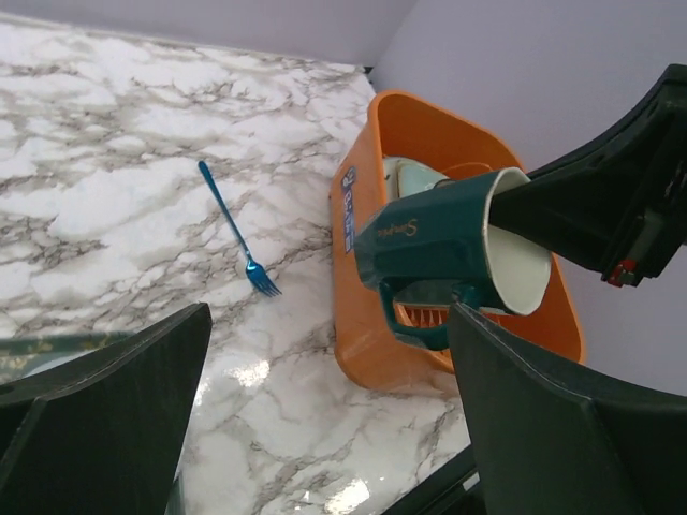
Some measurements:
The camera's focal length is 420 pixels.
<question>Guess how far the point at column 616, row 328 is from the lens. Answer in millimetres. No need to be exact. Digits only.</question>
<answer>631</answer>
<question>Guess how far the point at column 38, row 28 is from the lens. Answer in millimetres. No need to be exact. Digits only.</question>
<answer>532</answer>
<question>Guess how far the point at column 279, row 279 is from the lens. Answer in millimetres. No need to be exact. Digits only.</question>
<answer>531</answer>
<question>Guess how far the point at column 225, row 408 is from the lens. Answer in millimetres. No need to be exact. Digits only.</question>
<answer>427</answer>
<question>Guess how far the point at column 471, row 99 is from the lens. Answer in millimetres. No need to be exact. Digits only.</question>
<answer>747</answer>
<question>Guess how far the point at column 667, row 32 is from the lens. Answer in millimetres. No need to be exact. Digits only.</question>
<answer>526</answer>
